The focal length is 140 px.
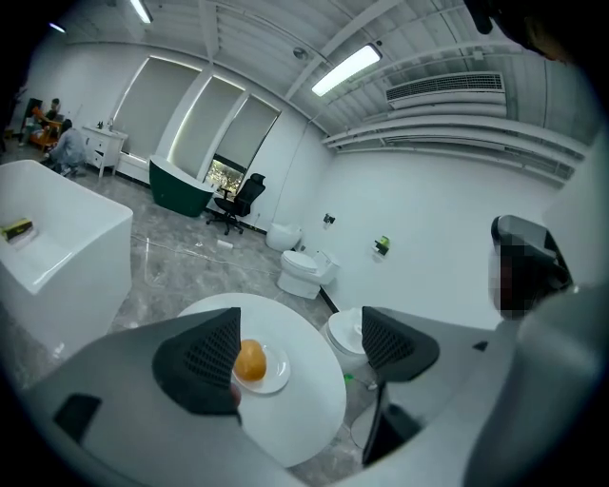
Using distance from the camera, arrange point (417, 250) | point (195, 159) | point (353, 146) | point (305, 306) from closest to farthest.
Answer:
point (417, 250)
point (305, 306)
point (195, 159)
point (353, 146)

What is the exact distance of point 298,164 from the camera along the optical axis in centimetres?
282.1

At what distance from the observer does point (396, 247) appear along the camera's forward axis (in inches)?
55.64

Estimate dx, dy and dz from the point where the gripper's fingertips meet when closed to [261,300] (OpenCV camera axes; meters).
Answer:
(-0.163, 0.163, 0.373)

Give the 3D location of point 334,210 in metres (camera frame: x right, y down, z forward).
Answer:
(0.524, -0.518, 2.440)

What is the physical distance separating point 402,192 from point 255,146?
267.5 cm

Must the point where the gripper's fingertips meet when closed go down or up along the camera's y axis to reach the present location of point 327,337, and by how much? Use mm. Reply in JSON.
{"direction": "down", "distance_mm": 544}

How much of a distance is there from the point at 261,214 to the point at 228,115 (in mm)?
2079

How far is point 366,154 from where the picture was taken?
7.349ft

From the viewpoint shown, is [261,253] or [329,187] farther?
[329,187]

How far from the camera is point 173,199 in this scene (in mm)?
1689

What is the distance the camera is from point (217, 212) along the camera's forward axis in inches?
100.02

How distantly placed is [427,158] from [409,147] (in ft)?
0.934

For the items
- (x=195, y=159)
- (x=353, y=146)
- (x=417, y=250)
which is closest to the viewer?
(x=417, y=250)

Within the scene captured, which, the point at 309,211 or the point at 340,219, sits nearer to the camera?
the point at 340,219

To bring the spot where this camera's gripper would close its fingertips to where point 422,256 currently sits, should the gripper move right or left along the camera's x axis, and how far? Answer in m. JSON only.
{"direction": "right", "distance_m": 1.146}

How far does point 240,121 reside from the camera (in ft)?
6.977

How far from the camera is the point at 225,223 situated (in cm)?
229.2

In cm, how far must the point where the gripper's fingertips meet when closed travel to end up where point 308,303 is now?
175.0

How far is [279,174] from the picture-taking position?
9.085 feet

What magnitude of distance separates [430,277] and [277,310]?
54.27 inches

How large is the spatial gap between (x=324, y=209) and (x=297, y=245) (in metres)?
0.922

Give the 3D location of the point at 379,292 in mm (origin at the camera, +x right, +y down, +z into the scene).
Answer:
(808, 566, 1400)

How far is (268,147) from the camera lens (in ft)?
8.143

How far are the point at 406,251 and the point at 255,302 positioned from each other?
150.2 cm

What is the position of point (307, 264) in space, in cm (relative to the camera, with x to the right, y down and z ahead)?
(4.1, 29.1, 167.4)

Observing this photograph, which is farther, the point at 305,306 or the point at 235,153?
the point at 235,153
